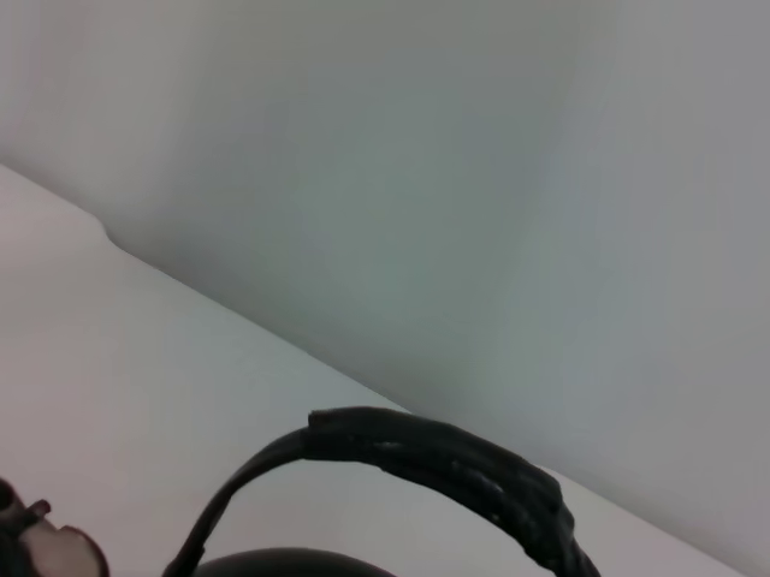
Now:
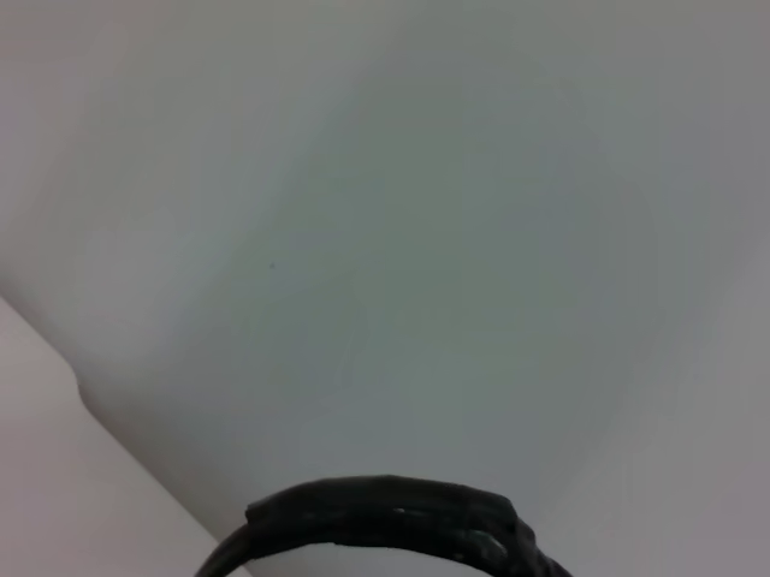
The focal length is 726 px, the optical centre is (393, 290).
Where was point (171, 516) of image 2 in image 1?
[205, 308]
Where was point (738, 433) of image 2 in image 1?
[676, 74]
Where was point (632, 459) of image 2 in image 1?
[585, 135]
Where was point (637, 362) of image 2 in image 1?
[570, 40]
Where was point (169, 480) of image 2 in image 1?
[205, 290]
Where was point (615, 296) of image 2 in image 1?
out of view
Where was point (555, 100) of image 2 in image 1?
out of view
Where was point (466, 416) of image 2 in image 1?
[432, 149]
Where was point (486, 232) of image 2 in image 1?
out of view
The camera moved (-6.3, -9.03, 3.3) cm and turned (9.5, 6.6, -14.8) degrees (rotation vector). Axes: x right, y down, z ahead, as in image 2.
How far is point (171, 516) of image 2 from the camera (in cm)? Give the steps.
Same point in image 1: (205, 308)
Lens distortion: small
Corrected for the turn = (205, 308) rotated by (-9.5, -6.6, 14.8) degrees = (96, 369)
Shift in y = 369 − 516 = -147 px
Pixels from centre = 369 − 290 = 79 px
Depth = (focal length × move down − pixels from centre × move ahead) / shift = (726 × (-9.03) − 79 × 3.3) / (-147) = (-6555.78 − 260.7) / (-147) = -6816.48 / (-147) = 46.4 cm
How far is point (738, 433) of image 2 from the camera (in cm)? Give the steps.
Same point in image 1: (676, 74)
Lens distortion: small
Corrected for the turn = (676, 74) rotated by (-9.5, -6.6, 14.8) degrees = (605, 268)
Shift in y = 268 − 433 = -165 px
Pixels from centre = 268 − 290 = -22 px
Depth = (focal length × move down − pixels from centre × move ahead) / shift = (726 × (-9.03) − (-22) × 3.3) / (-165) = (-6555.78 − (-72.6)) / (-165) = -6483.18 / (-165) = 39.3 cm
